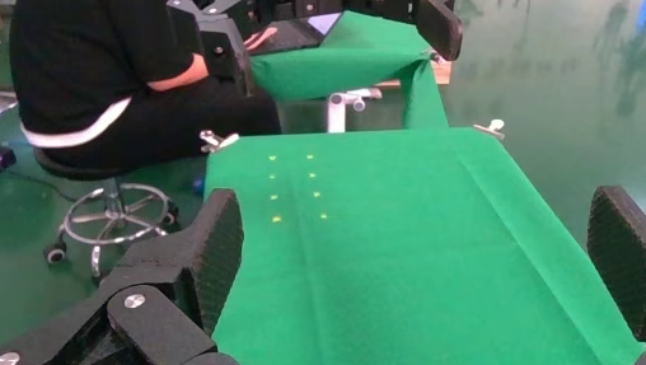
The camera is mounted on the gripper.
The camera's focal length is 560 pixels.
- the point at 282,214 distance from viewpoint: 93 cm
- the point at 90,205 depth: 191 cm
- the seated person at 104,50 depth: 131 cm
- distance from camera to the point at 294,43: 160 cm
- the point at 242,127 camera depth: 150 cm
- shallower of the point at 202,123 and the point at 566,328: the point at 566,328
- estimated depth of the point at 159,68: 134 cm
